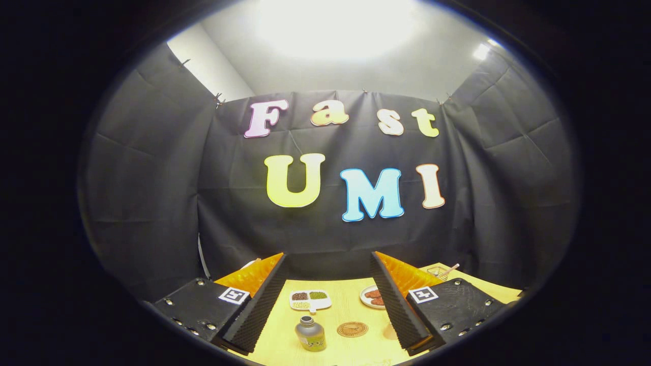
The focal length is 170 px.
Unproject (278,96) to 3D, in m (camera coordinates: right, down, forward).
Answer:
(-0.351, -0.728, 0.939)

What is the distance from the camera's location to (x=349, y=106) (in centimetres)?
92.9

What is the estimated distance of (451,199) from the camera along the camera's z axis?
81.9 centimetres

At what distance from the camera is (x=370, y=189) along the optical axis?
2.631ft

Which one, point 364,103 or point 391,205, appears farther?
point 364,103

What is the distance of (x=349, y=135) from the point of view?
866 millimetres

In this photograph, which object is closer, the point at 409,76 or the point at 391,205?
the point at 391,205

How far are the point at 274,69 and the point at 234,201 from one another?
2.099 metres

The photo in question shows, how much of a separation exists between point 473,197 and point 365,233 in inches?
29.77

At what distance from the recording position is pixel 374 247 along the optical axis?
2.456 feet

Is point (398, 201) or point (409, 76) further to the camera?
point (409, 76)

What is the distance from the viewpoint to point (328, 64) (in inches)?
58.34

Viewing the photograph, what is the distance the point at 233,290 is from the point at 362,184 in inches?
30.54

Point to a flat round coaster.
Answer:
[352, 330]

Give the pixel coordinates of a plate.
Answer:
(373,297)

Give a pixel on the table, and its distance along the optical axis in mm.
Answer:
[350,310], 407 mm

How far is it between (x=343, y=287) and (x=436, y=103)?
5.103ft

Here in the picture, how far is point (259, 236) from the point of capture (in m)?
0.742

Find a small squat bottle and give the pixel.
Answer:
[311, 334]

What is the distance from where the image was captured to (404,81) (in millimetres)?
1478

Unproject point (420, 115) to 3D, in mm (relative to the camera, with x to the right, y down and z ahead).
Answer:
(646, -604, 945)

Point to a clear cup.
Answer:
[391,331]
